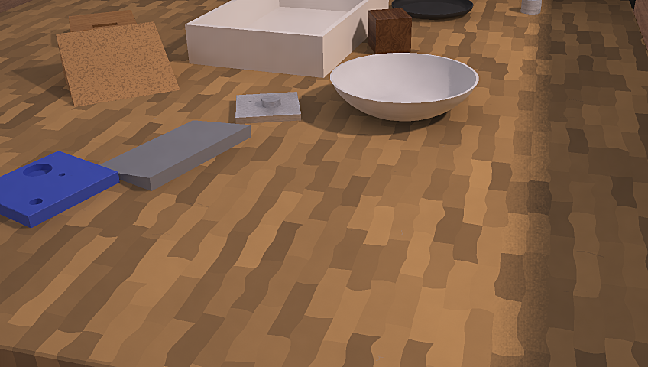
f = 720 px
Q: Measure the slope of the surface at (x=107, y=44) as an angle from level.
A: 24°
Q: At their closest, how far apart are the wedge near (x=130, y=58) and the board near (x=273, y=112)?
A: 9.6 cm
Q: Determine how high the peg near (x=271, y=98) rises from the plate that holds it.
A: 0.8 cm
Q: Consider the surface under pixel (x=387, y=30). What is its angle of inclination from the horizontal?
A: 90°
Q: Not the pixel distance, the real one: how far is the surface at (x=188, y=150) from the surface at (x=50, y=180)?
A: 14.7 cm
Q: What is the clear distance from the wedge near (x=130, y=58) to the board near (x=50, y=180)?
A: 16.7 cm
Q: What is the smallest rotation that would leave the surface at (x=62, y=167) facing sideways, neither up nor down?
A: 90°
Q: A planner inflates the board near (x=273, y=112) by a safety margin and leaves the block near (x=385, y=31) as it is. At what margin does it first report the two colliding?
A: 20.9 cm
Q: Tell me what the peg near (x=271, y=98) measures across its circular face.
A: 2.5 cm
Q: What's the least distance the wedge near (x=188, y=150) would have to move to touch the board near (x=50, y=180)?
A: 0.4 cm
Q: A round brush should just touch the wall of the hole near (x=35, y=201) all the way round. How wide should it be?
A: 1.3 cm
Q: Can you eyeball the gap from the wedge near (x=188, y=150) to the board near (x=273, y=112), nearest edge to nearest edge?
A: 1.9 cm
